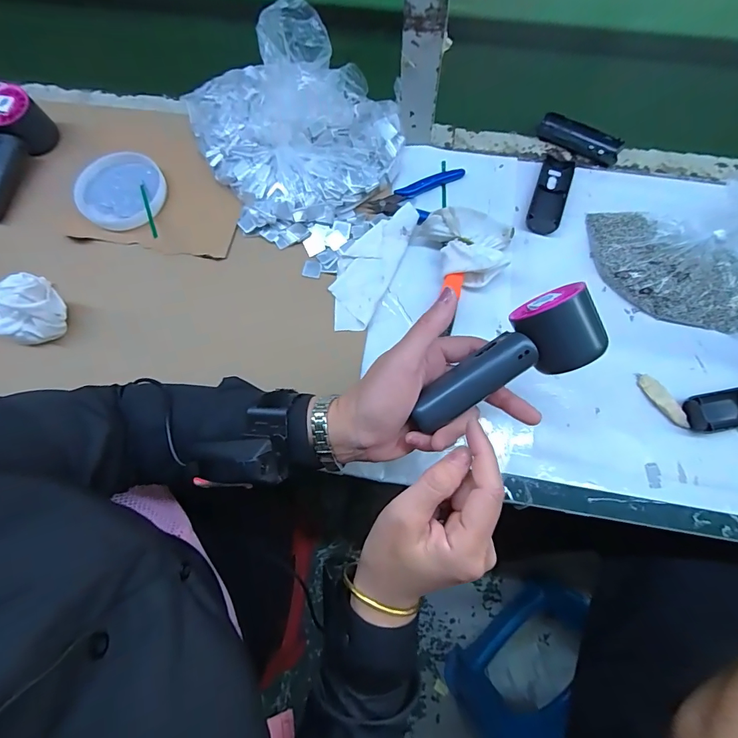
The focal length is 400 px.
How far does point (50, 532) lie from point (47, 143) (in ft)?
1.83

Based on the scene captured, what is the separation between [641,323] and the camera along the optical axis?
43.3 centimetres

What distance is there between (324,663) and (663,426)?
381 millimetres

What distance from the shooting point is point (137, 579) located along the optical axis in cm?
24.1

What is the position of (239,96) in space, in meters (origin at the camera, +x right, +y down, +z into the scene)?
(-0.166, -0.347, 0.514)

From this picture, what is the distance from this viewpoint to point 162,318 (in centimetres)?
48.0

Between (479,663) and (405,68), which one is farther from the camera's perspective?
(479,663)

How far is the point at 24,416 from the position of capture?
0.27 metres

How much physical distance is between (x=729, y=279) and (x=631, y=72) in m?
0.35

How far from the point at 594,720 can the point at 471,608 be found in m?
0.49

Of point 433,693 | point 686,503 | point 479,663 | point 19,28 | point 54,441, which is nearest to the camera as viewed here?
point 54,441

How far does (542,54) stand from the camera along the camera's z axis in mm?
577

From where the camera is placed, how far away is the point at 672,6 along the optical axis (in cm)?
63.7

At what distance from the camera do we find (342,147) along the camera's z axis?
0.47 meters

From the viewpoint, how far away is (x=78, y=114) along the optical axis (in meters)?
0.55

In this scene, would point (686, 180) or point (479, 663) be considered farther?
point (479, 663)

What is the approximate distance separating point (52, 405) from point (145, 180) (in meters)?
0.34

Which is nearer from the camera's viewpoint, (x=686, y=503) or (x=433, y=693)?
(x=686, y=503)

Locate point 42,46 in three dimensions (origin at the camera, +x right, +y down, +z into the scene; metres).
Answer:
(-0.523, -0.516, 0.648)

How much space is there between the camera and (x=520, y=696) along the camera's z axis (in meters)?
0.95

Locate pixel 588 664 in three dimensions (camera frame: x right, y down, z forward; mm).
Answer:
(304, 408, 558)

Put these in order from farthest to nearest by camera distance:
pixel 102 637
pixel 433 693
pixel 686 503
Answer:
1. pixel 433 693
2. pixel 686 503
3. pixel 102 637

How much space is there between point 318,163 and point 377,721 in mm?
514
